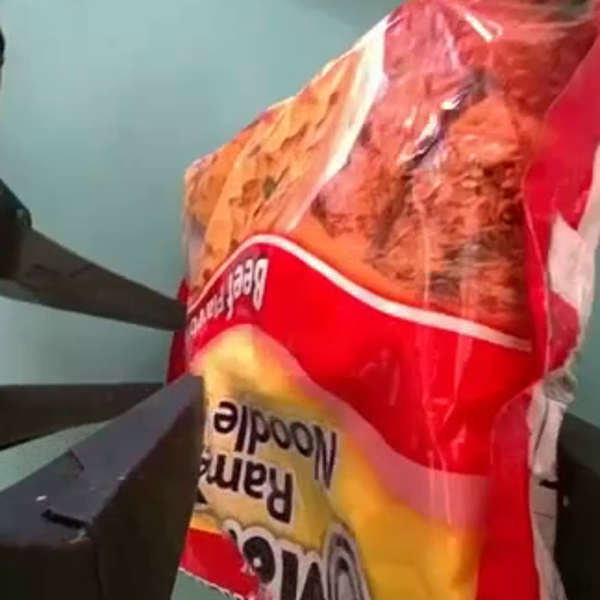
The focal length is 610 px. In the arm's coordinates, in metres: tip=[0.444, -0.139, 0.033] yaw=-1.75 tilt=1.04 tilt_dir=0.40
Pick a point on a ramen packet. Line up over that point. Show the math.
Ramen packet: pixel (326, 362)
Spot straight below the gripper: (356, 415)
Offset right in the image ~ 0.007 m (measured parallel to the ground, though from here the point appears left of the landing spot)
Offset up in the image ~ 0.003 m
Image right, in the arm's axes = (cos(yaw), sin(yaw)) = (cos(-1.75), sin(-1.75)) = (-0.178, -0.984)
Image up, in the arm's axes = (-sin(yaw), cos(yaw)) = (0.984, -0.178)
Move = offset right * image right + offset up * image up = 0.007 * (-0.178, -0.984) + 0.003 * (0.984, -0.178) = (0.002, -0.007) m
New position = tip + move = (0.444, -0.139) + (0.002, -0.007) = (0.446, -0.146) m
Distance to move = sqrt(0.002**2 + (-0.007)**2) = 0.007 m
Lined up to begin with (within 0.02 m)? 0.007 < 0.02, so yes
